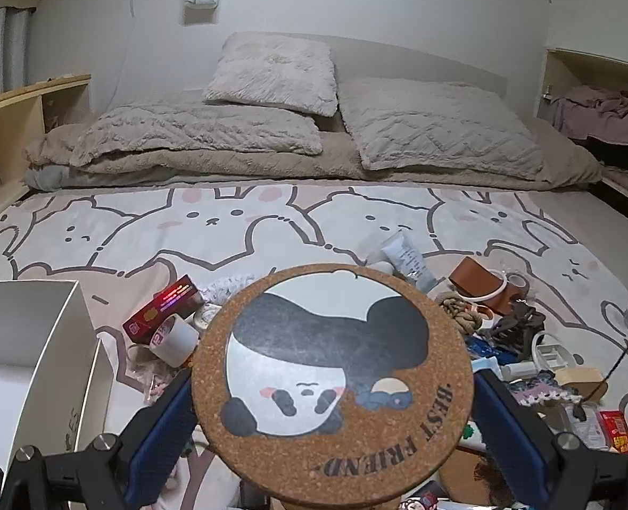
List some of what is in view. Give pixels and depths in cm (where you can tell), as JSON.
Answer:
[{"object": "bunny-print mat", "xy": [230, 229], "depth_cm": 54.5}, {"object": "tape roll", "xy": [174, 338], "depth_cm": 26.4}, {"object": "white tube", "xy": [404, 259], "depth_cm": 43.5}, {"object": "brown pouch", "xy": [474, 278], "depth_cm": 42.4}, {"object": "white box", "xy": [11, 336]}, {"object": "red packet", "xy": [163, 306], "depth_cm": 29.4}]

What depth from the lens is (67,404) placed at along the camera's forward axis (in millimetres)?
173

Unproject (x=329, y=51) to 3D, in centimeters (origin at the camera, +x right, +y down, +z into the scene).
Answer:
(4.0, -68.1, 93.6)

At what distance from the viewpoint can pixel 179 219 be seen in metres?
0.57

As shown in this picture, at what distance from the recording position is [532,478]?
0.05 meters

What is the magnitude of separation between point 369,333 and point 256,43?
3.415 ft

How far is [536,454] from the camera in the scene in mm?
55

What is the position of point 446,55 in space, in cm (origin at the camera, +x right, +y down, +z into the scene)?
(51.3, -81.9, 106.2)

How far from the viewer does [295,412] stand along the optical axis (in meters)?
0.09

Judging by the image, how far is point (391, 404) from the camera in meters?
0.09

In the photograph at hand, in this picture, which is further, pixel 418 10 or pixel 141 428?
pixel 418 10

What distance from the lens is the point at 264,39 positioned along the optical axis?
87.5cm

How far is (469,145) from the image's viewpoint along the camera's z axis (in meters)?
0.85

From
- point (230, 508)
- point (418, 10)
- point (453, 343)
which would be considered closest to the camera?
point (453, 343)

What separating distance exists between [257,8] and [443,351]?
1.23m

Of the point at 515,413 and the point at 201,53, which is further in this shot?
the point at 201,53

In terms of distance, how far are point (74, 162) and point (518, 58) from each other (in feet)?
5.60

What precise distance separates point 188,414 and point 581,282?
2.161 feet
